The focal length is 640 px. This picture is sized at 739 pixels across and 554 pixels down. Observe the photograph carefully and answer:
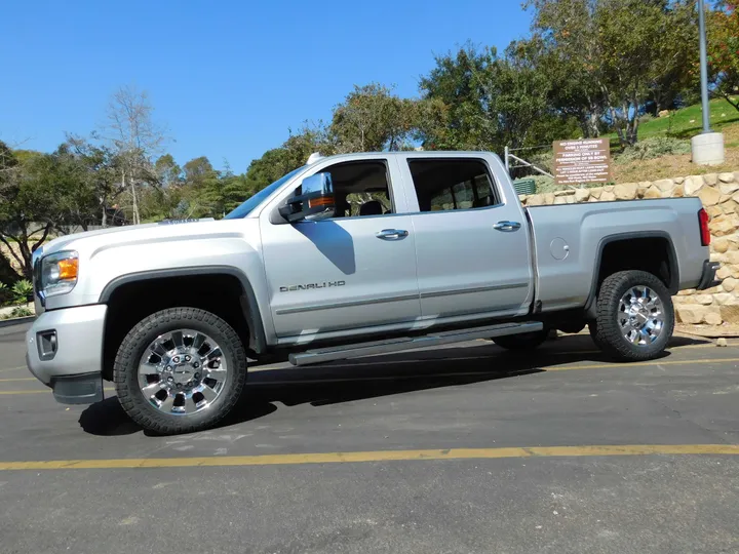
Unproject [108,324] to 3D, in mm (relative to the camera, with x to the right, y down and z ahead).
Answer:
(-1823, 333, 4434)

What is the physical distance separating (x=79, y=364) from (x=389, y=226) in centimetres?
245

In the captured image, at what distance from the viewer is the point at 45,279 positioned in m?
4.30

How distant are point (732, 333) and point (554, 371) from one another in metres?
3.29

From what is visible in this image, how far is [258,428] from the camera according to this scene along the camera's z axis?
14.8ft

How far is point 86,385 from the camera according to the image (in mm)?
4184

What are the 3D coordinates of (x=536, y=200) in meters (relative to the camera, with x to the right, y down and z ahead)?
(3.12, -1.43, 11.89)

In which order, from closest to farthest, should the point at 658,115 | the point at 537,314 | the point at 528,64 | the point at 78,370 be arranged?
1. the point at 78,370
2. the point at 537,314
3. the point at 528,64
4. the point at 658,115

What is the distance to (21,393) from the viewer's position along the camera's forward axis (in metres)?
6.45

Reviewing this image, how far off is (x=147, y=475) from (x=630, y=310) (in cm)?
452

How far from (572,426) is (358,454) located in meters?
1.44

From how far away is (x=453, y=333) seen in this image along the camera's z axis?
521 cm

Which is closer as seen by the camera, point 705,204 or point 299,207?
point 299,207

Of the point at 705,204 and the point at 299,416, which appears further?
the point at 705,204

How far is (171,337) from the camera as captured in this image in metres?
4.39

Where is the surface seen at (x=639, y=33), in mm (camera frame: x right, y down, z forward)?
(9504, -8566, 22328)

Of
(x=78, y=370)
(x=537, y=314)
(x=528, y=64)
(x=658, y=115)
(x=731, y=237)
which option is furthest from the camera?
(x=658, y=115)

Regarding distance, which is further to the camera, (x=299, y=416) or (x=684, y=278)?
(x=684, y=278)

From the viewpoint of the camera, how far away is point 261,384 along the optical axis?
20.7 feet

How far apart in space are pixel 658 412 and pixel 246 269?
3.05 metres

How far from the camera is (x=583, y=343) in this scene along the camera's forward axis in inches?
304

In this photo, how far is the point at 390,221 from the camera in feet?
16.8

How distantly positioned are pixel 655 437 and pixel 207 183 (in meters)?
56.1
